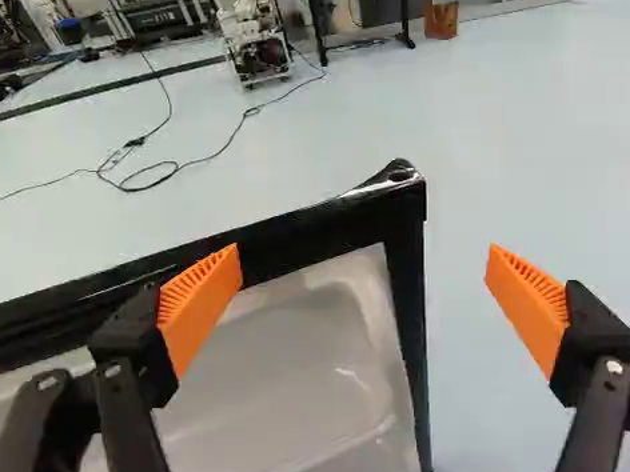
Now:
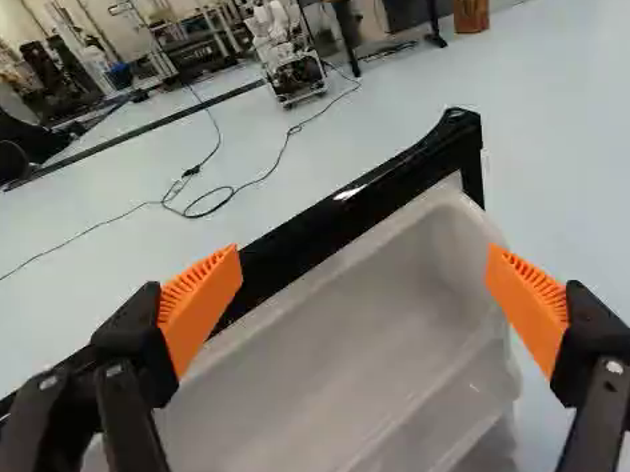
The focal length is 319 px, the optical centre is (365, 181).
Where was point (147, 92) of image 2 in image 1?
[98, 52]
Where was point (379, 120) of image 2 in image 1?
[338, 112]
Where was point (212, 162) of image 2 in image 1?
[159, 135]
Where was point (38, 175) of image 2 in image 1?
out of view
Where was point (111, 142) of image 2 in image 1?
[52, 100]
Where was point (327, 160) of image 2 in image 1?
[280, 146]
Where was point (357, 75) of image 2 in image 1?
[323, 64]
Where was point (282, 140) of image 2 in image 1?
[237, 121]
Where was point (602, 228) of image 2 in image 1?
[520, 234]
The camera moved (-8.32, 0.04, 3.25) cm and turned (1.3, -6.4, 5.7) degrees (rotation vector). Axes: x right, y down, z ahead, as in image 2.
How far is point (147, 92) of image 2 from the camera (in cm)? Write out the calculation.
Match in image 1: (98, 52)
Lens distortion: small
With the camera's turn undone = (98, 52) rotated by (-1.3, 6.4, -5.7) degrees = (146, 93)
Disparity in x = 146 - 147 = -1 px, too small to triangulate
Estimated depth ≈ 518.8 cm
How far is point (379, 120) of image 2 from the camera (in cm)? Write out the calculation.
Match in image 1: (338, 112)
Lens distortion: small
With the camera's turn undone = (338, 112) rotated by (-1.3, 6.4, -5.7) degrees = (367, 121)
Disparity in x = 367 - 379 = -12 px
Pixels from centre = 367 - 365 = 2 px
Depth = (focal length · move right - pixels from centre · move ahead) / disparity = (319 · (-8.32) - 2 · 3.25) / (-12) = (-2654.08 - 6.5) / (-12) = -2660.58 / (-12) = 221.7 cm
